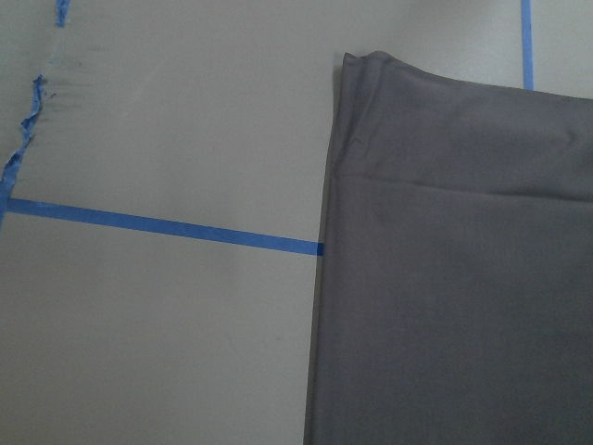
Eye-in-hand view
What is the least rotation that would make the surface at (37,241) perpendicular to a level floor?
~90°
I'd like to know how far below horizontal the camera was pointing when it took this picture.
~73°
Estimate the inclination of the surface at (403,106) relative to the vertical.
~89°
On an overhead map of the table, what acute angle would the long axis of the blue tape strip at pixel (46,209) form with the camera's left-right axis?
~7°
